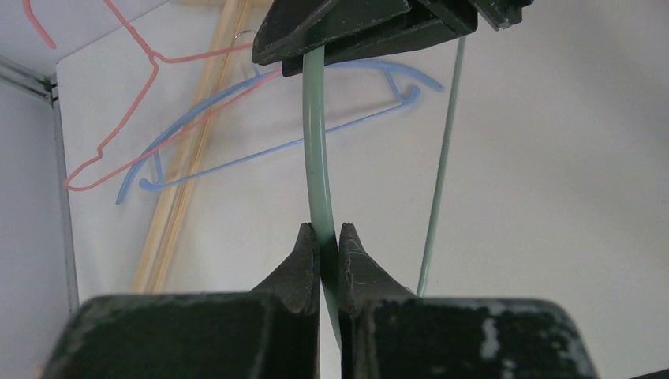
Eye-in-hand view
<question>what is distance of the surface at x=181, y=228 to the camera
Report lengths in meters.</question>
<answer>about 0.469 m</answer>
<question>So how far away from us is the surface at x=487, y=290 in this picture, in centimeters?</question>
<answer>about 36.0 cm</answer>
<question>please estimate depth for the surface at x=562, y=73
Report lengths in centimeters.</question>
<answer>about 38.5 cm</answer>
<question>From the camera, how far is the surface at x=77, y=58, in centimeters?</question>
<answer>about 59.8 cm</answer>
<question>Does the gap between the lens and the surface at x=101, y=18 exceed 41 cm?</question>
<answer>yes</answer>
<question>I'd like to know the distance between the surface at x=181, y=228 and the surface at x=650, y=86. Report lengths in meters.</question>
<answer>about 0.584 m</answer>
